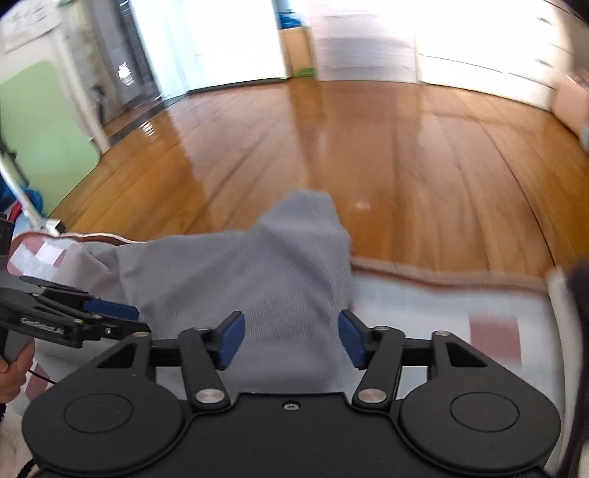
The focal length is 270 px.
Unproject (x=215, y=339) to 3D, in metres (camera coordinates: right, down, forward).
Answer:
(-0.027, 0.031, 0.097)

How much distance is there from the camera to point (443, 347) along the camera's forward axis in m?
0.08

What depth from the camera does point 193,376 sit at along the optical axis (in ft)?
0.21

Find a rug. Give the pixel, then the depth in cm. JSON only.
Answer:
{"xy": [442, 305], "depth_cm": 23.3}

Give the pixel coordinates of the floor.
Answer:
(330, 147)

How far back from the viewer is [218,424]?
49 mm

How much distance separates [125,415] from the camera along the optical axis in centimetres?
4.5

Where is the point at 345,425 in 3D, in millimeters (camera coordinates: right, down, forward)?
(12, 35, 49)

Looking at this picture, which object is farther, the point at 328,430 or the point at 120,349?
the point at 120,349

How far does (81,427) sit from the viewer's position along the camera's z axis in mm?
37

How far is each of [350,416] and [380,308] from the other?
8.33 inches

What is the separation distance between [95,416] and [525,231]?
41.1 centimetres

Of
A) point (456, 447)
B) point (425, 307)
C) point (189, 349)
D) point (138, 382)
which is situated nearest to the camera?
point (456, 447)

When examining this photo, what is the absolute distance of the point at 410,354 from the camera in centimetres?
8.3

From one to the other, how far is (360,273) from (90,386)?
0.835ft

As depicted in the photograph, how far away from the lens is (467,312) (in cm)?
22.1

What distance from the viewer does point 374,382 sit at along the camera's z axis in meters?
0.06

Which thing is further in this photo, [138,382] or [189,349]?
[189,349]

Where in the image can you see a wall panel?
(39,120)
